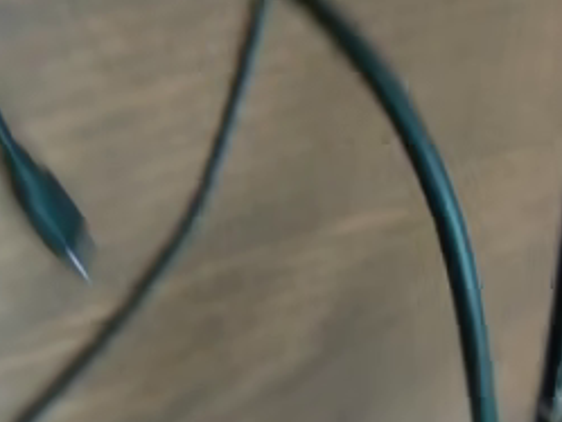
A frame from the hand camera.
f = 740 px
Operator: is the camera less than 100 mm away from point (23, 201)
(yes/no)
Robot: No
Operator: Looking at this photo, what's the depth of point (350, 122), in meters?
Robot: 0.322 m, roughly.
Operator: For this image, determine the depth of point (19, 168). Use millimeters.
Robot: I'd estimate 206 mm.
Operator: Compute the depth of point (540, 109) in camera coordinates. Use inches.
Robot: About 18.3 in.
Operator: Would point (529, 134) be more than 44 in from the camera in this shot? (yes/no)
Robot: No
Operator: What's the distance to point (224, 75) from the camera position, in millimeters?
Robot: Maybe 257 mm.
